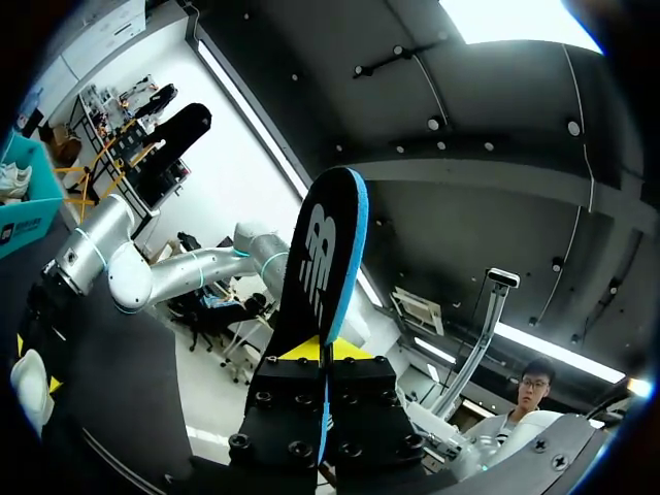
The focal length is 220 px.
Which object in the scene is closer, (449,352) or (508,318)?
(508,318)

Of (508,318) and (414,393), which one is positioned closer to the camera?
(508,318)

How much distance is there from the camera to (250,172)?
288.4cm

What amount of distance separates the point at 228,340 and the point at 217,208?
2061 millimetres

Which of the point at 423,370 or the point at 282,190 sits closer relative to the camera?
the point at 282,190

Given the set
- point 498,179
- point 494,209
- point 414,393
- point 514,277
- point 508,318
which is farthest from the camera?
point 414,393

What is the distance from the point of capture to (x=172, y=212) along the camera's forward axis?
2.354 meters

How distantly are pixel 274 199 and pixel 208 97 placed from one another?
195.8 cm

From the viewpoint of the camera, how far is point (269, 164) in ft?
9.936

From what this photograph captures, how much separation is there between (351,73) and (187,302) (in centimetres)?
337.1

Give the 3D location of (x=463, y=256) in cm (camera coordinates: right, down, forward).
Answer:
(192.5, 4.6, 268.2)

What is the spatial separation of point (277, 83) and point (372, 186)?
2205mm

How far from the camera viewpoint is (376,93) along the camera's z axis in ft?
6.309

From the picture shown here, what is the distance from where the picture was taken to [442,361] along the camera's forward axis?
179.32 inches

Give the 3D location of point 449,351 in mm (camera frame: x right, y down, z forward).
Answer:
(2621, 2129, 3865)

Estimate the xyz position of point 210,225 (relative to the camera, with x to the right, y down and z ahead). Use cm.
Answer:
(-163.9, -38.7, 271.9)

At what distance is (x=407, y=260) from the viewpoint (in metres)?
3.936

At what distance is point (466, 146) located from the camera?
1496mm

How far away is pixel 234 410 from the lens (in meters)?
1.622

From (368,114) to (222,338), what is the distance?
148.45 inches

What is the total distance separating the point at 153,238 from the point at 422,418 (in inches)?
128.90

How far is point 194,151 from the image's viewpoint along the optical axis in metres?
2.316

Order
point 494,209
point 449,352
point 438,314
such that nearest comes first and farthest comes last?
point 494,209
point 438,314
point 449,352
